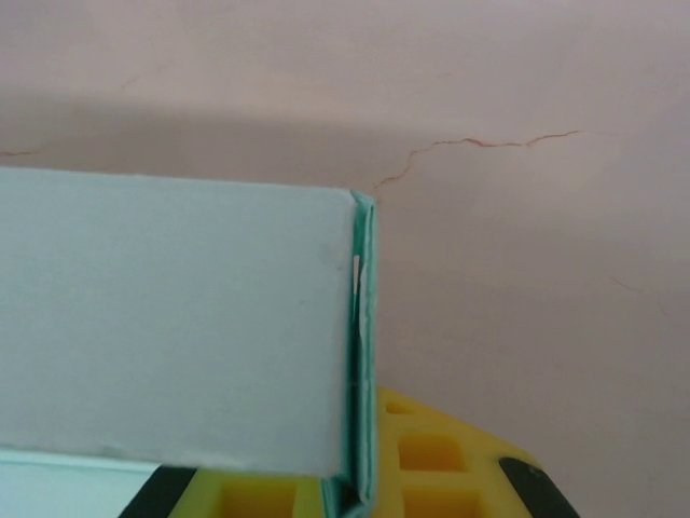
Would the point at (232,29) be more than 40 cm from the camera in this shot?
No

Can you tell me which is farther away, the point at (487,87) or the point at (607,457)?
point at (487,87)

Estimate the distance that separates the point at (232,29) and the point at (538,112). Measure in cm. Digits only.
14.6

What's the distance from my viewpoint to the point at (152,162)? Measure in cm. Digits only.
17.8

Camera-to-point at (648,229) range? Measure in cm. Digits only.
16.5

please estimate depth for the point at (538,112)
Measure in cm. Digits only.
18.3

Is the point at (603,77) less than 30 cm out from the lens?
Yes

